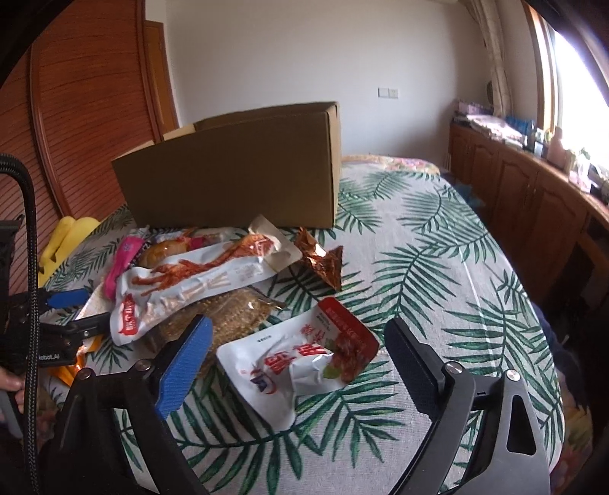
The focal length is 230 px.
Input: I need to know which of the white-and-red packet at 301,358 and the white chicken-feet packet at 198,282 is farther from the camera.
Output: white chicken-feet packet
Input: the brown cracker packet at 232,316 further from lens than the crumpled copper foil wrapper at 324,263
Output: no
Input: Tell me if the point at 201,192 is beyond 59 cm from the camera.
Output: no
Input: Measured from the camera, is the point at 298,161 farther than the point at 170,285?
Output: yes
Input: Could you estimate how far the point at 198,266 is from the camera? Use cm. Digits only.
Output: 18.3
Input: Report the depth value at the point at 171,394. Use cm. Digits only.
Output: 6.3
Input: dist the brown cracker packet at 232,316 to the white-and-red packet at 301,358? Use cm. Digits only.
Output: 5.5
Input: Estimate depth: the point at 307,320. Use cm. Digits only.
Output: 16.2
